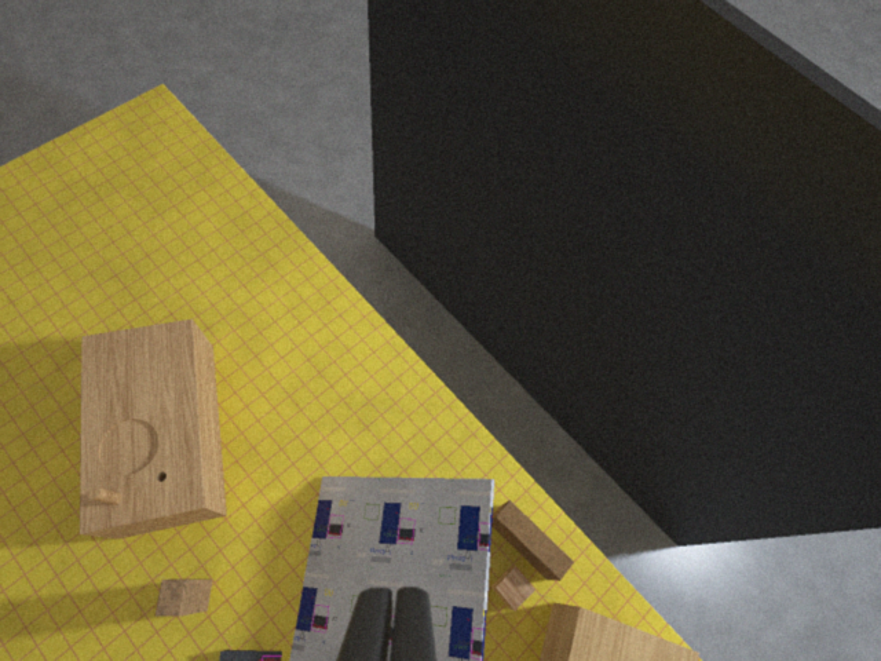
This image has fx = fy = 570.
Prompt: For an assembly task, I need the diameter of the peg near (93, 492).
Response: 0.9 cm

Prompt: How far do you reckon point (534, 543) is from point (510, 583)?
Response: 4.3 cm

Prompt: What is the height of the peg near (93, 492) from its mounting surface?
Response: 3.8 cm

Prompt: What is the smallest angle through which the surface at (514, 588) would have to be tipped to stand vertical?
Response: 90°

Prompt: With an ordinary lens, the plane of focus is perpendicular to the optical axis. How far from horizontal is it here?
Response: 24°

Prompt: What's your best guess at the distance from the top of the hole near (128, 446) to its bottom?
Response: 0.3 cm

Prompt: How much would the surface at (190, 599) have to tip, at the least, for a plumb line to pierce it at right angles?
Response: 90°

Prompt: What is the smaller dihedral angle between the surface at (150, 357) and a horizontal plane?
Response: 0°

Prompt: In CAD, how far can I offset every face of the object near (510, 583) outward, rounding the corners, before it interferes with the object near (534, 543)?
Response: 1.5 cm

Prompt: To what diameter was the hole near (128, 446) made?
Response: 4.7 cm

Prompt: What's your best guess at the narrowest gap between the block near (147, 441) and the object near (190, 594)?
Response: 4.7 cm

